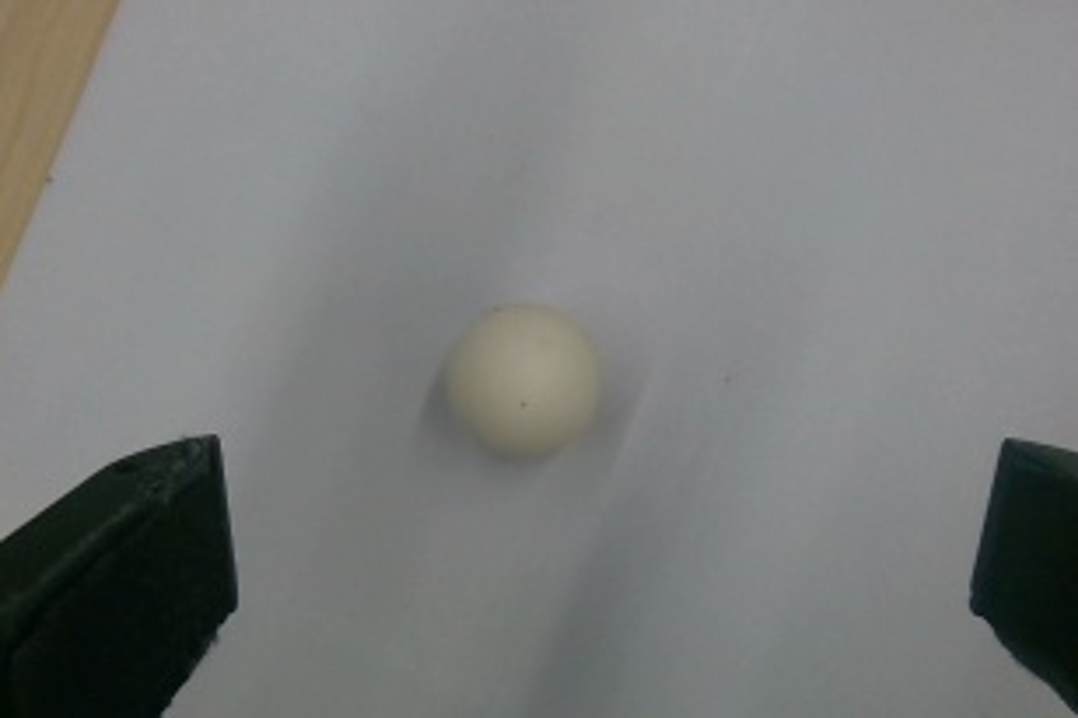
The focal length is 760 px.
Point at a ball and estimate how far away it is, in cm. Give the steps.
Pixel: (523, 380)
Opposite edges: (469, 329), (580, 440)
Apparent size = √((580 - 469)² + (440 - 329)²) = 157 px
Real size ≈ 4.0 cm
Distance = focal length · real size / apparent size = 760 · 4.0 / 157 = 19.4 cm
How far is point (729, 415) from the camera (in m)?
0.211
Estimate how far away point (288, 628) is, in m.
0.229
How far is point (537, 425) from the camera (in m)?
0.190
